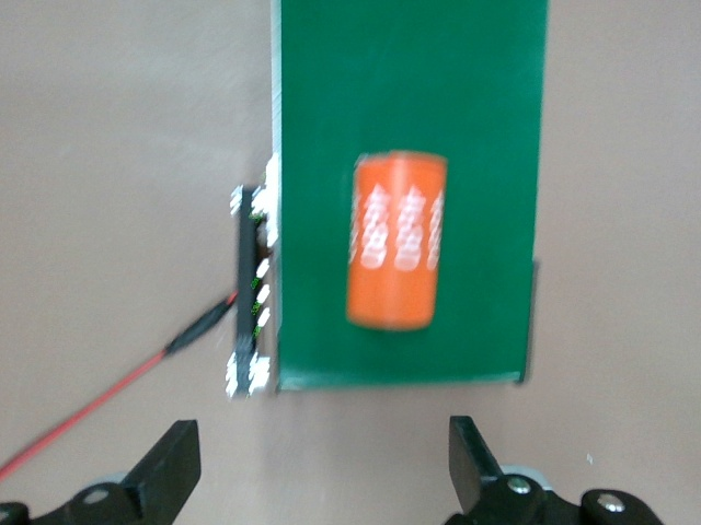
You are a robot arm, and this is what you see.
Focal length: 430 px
- wrist frame vert delta from the tool axis to the orange cylinder at (x=395, y=240): Up 71mm
- lateral correction for the orange cylinder at (x=395, y=240): Right
- fingertip plane to the orange cylinder at (x=395, y=240): 62mm
